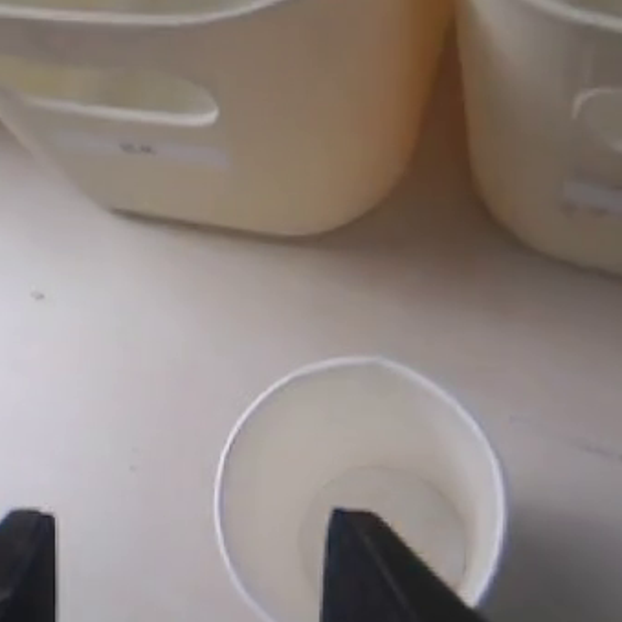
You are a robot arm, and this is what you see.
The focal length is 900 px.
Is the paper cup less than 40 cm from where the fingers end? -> Yes
